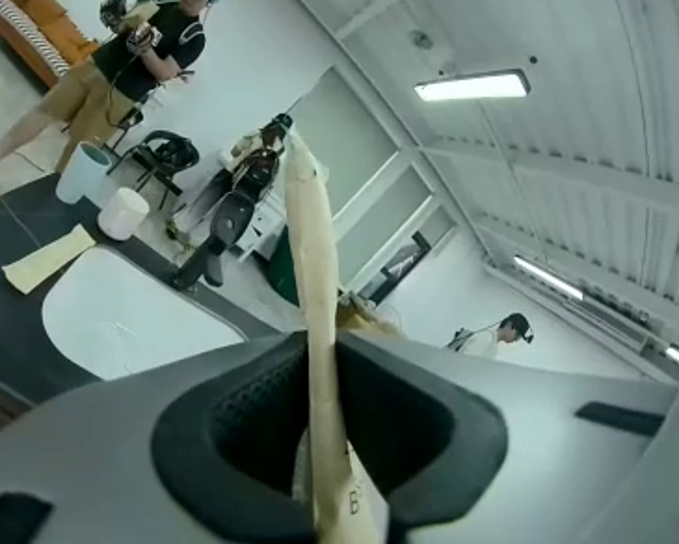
Which is more close to camera, the surface at x=467, y=213 or the surface at x=177, y=92?

the surface at x=177, y=92

Give me the depth of the surface at x=393, y=140.

approximately 3.75 m

Tell me the distance from the camera to the surface at x=527, y=285.

approximately 4.82 m

whether the surface at x=335, y=47 is farther from the viewer than the surface at x=121, y=148
Write 1 for yes and 0 for no.

1

Depth reading at the surface at x=110, y=174?

approximately 1.92 m

